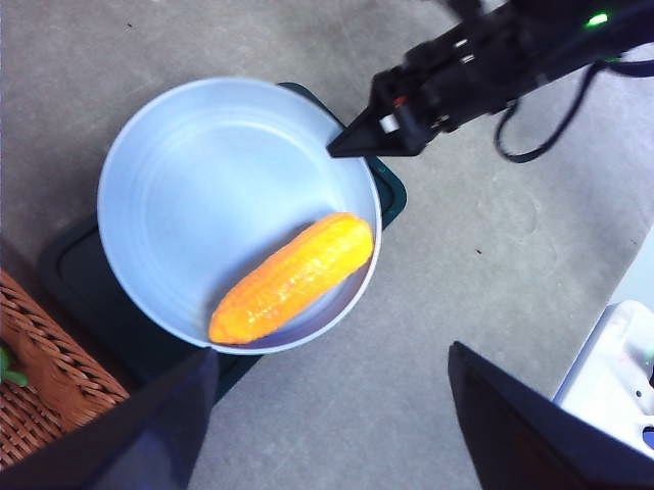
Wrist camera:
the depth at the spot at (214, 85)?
Roughly 35.2 centimetres.
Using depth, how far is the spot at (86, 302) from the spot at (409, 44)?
Roughly 40.0 centimetres.
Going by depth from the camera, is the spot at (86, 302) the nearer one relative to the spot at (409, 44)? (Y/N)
Y.
